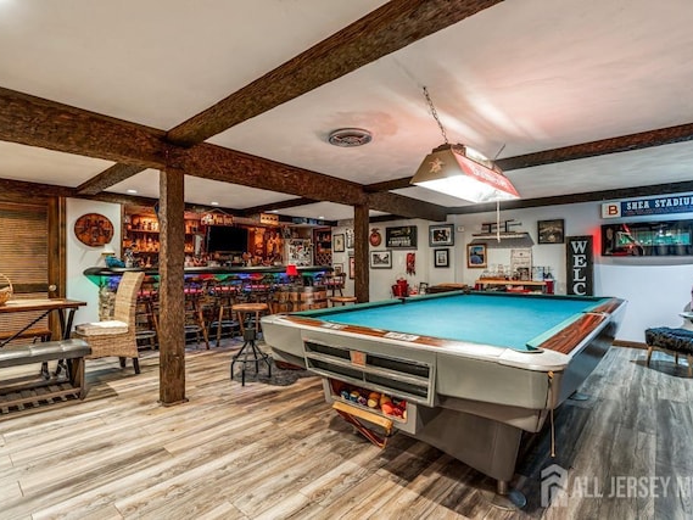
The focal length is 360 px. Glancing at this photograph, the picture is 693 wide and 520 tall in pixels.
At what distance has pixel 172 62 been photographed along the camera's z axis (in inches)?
84.5

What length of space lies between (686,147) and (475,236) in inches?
155

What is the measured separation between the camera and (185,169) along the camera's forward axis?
345 centimetres

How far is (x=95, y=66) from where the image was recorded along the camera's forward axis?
86.1 inches

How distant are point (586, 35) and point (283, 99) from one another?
5.63 ft

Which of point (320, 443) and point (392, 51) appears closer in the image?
point (392, 51)

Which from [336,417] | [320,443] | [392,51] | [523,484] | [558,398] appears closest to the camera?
[558,398]

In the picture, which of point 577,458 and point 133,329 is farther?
point 133,329

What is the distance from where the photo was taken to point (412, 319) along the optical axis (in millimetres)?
2797

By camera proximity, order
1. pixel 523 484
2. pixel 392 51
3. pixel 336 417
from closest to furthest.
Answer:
pixel 392 51
pixel 523 484
pixel 336 417

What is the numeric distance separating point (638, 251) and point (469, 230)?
2.84m

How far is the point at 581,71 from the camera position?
2305 mm

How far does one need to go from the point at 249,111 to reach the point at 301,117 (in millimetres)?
574

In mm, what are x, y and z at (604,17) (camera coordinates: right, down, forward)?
(1253, -1178, 1796)

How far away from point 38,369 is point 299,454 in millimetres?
3921

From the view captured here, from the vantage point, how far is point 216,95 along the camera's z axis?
2571mm

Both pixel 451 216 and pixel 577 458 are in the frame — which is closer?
pixel 577 458

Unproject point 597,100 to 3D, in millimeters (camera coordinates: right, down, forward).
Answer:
(1853, -1180, 2733)

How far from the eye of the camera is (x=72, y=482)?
2122 mm

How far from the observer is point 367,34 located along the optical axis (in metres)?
1.75

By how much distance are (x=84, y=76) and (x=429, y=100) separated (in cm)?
230

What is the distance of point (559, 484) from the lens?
7.14ft

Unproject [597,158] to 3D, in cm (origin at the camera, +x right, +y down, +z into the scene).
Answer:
(291, -117, 429)
